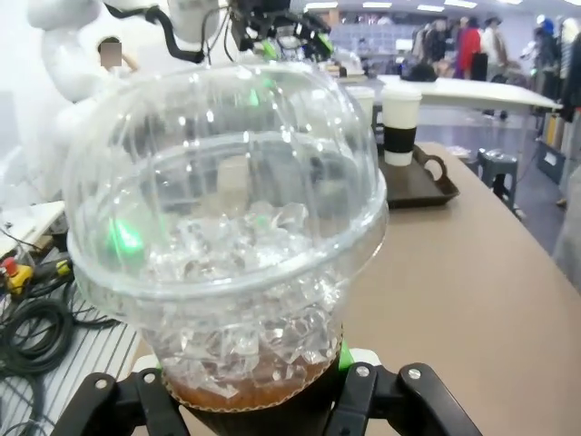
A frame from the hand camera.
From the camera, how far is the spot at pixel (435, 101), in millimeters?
It's about 1624 millimeters away.
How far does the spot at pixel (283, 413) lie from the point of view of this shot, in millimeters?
Its depth is about 90 millimeters.
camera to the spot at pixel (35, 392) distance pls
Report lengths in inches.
I'd say 16.2 inches.
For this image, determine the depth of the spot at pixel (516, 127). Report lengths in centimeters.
It's about 381.9 centimeters away.
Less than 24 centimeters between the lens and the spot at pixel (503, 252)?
no
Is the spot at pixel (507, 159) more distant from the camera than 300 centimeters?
no
